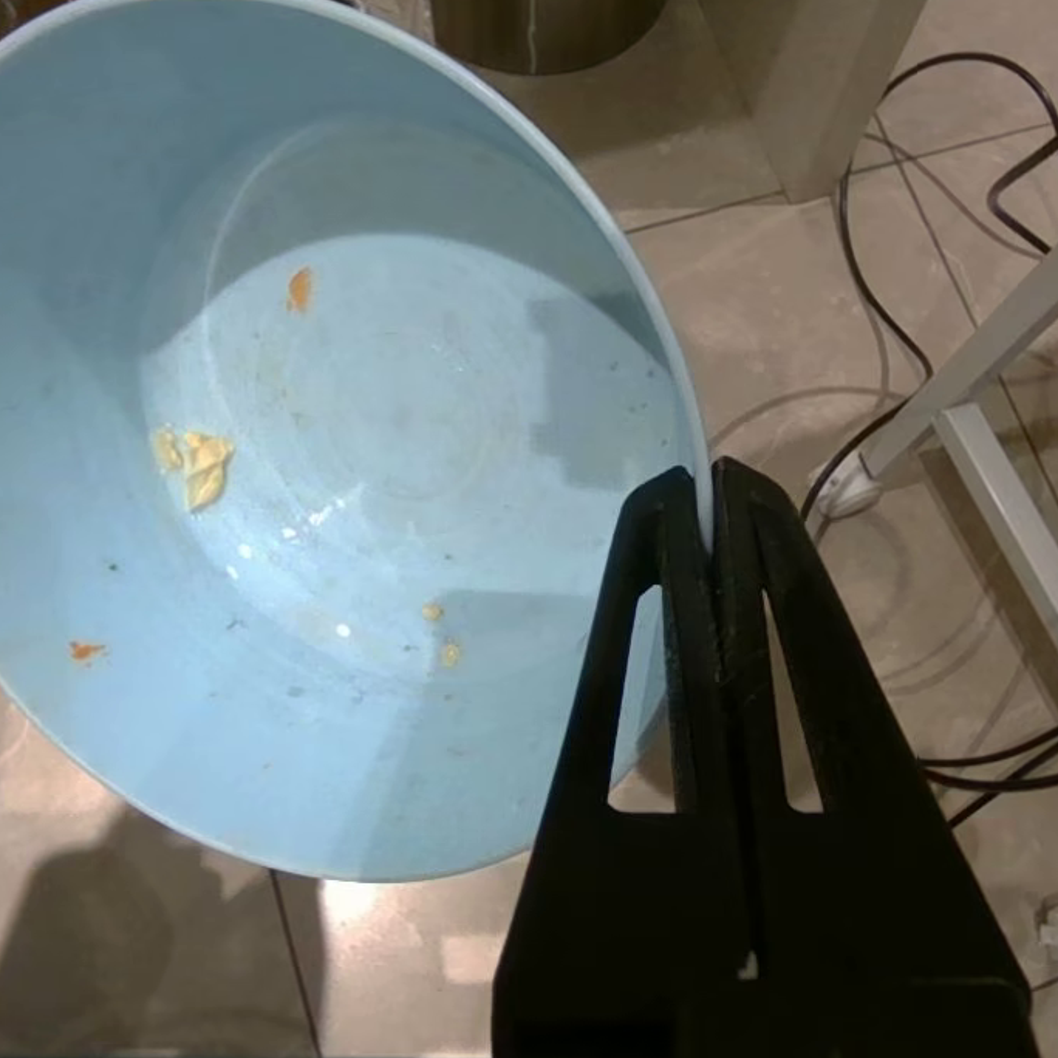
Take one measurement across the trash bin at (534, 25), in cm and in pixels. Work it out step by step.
Real span ≈ 17.6 cm
Opposite edges: (433, 25), (651, 25)
Span in the image = 651 - 433 = 218 px
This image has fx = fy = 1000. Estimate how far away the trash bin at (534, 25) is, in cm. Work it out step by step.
Depth = focal length × real span / span in the image = 1000 × 17.6 / 218 = 80.7 cm
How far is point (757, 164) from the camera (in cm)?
80.9
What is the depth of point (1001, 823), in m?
0.691
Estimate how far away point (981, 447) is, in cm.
58.9
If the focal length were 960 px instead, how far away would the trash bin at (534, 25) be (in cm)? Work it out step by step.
Depth = focal length × real span / span in the image = 960 × 17.6 / 218 = 77.5 cm
